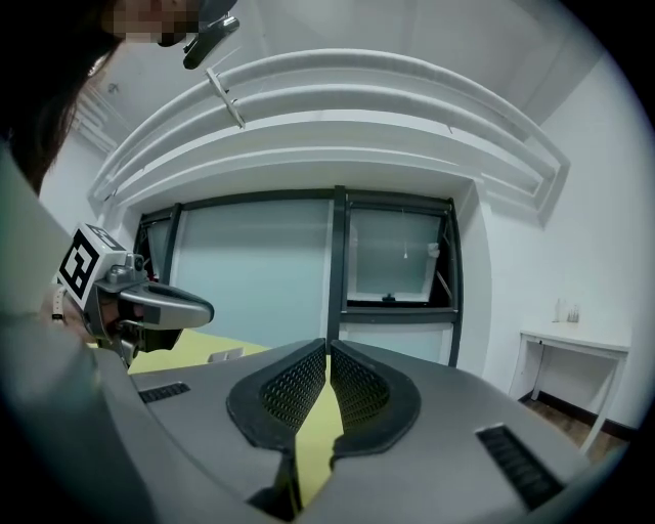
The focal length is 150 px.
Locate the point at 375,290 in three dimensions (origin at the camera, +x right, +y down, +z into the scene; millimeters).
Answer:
(391, 233, 1264)

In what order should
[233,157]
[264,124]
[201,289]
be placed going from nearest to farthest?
[264,124]
[233,157]
[201,289]

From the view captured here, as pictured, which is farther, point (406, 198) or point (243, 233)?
point (243, 233)

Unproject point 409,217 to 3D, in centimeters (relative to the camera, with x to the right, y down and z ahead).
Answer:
(65.5, -36.6, 114.0)

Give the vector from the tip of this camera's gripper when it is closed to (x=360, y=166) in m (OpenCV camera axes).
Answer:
(0.196, -0.625, 0.712)

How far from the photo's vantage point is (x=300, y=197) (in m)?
1.103

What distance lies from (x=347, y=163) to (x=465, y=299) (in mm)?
1164

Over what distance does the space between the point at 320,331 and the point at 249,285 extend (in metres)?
0.626

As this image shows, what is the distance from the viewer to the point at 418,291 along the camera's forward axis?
1.238 meters

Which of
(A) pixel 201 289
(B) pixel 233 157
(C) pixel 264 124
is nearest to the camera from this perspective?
(C) pixel 264 124

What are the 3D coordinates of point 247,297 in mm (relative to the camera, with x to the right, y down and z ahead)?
(-614, 261, 1065)

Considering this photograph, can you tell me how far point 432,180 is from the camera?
842mm

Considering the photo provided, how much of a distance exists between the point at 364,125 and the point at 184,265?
1811 millimetres

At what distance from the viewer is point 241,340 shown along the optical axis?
1.023m

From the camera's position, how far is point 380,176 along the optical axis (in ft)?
2.928

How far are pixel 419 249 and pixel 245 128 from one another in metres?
1.536

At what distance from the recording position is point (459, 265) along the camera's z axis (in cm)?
90.9

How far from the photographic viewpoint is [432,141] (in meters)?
0.732

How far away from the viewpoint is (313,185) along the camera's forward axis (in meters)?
1.043

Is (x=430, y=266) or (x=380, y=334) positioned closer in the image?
(x=380, y=334)

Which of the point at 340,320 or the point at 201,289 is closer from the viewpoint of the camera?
the point at 340,320

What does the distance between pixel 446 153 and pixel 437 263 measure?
0.852m

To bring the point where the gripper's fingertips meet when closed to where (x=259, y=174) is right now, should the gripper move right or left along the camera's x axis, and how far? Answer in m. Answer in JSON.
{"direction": "left", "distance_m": 0.458}

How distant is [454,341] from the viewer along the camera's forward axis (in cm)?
85.6

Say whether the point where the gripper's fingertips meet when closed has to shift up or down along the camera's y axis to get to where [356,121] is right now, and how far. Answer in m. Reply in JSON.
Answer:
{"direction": "up", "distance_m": 0.874}

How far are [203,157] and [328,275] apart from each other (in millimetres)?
1331

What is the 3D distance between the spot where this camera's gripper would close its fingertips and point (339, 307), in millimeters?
855
